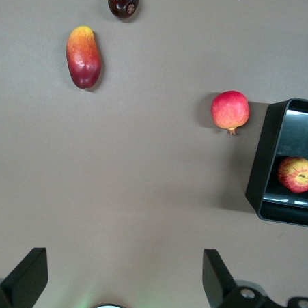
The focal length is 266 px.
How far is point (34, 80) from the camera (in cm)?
58.7
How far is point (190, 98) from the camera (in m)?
0.58
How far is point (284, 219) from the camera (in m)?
0.53
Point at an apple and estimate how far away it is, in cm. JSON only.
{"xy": [297, 175], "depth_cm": 54.2}
